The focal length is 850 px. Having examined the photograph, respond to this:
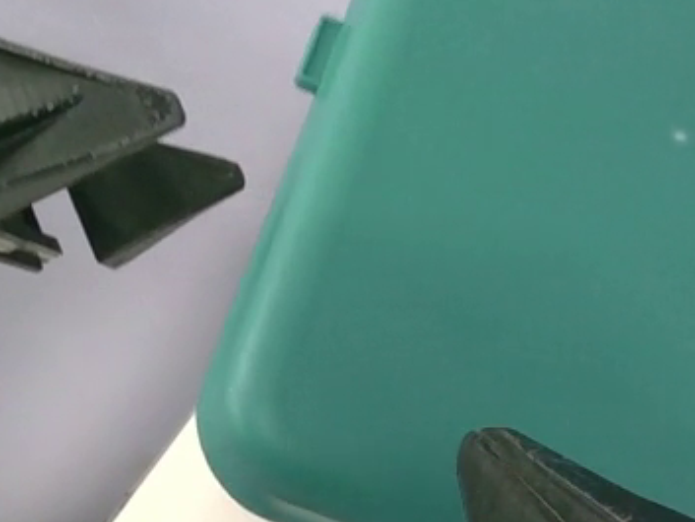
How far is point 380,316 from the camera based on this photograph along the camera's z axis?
0.17 metres

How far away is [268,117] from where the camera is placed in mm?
658

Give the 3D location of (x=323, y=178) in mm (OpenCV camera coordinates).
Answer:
(-5, -16, 176)

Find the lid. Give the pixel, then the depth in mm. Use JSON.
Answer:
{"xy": [585, 201], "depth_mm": 187}

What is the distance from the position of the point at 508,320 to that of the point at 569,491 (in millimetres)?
65

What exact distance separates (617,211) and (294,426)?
0.271ft

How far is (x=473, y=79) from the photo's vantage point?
0.619 feet

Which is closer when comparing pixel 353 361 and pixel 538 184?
pixel 353 361

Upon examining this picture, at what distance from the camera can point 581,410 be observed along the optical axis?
6.72 inches

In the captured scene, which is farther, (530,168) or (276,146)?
(276,146)

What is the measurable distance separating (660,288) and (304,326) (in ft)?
0.25

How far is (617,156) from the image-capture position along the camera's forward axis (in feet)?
0.63

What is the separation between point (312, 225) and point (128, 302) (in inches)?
20.41

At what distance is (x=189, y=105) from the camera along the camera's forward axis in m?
0.62

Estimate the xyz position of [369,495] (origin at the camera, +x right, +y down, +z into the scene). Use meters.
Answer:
(0.004, 0.044, 0.159)

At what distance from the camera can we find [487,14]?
7.62 inches

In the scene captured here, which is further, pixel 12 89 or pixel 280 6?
pixel 280 6

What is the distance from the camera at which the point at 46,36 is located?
559 millimetres
